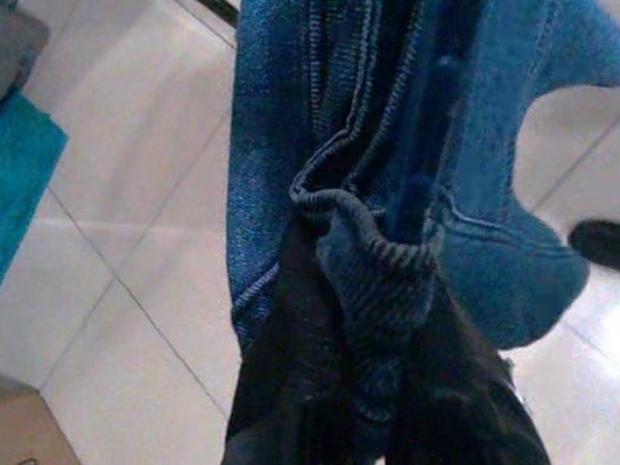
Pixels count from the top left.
1. What distance is the spot at (126, 255) from the camera at, in centimetres? Roughly is fine. Answer in JSON.
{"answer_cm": 108}
2. Figure out the depth difference between the spot at (335, 101) and the closer spot at (356, 312)
(in centimetres) Roughly is fine. Answer in JSON.
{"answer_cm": 4}
3. What's the distance between the spot at (279, 127) and the spot at (356, 312), in centimetres? Roughly is fine. Answer in JSON.
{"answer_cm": 7}
